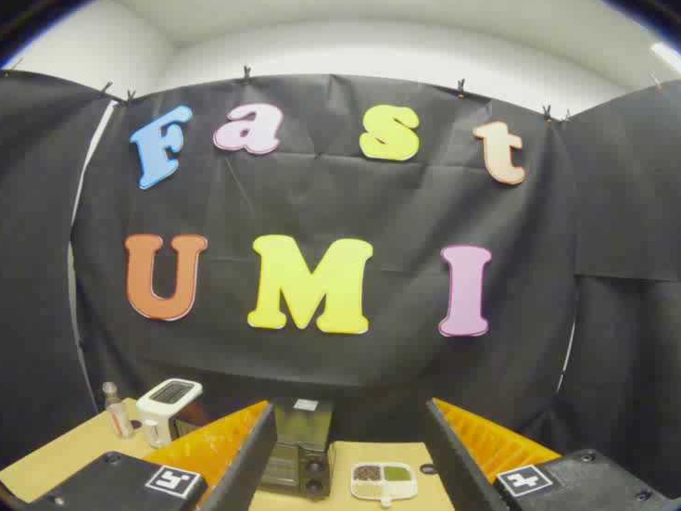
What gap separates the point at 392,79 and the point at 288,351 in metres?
1.176

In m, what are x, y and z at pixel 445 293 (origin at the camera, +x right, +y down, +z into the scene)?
(0.306, 0.123, 0.830)

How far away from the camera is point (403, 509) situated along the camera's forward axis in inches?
15.19

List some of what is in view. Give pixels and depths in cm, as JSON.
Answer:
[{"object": "small bottle", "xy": [117, 409], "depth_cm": 51.0}]

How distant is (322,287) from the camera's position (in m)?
0.861

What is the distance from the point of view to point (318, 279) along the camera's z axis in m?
0.866

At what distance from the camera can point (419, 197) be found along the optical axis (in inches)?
35.17

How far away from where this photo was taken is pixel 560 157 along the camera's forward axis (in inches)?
34.03

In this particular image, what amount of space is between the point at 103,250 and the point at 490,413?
1500mm

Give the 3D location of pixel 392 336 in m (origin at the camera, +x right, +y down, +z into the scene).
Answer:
(0.149, 0.263, 0.818)

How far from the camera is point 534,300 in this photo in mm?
799

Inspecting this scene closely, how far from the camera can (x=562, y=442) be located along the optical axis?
1.914 ft

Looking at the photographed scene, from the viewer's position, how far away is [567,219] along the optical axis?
0.824 m

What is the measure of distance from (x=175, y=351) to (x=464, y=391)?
933mm

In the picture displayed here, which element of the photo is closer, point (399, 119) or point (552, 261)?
point (552, 261)

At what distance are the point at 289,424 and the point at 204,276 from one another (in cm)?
56.8

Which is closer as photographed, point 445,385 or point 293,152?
point 445,385
